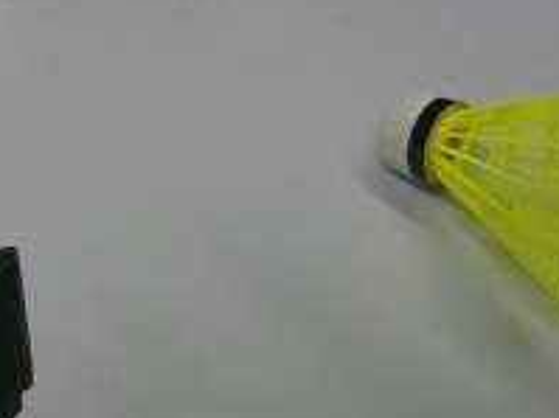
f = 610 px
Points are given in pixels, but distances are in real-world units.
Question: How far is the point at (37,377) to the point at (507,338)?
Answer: 0.124 meters or so.

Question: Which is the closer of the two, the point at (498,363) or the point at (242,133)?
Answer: the point at (498,363)

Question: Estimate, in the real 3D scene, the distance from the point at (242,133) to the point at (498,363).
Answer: My estimate is 0.113 meters.

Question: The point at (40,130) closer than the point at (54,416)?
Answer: nope

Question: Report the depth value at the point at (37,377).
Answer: 0.156 meters.

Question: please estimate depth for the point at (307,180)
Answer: The depth is 0.201 meters.

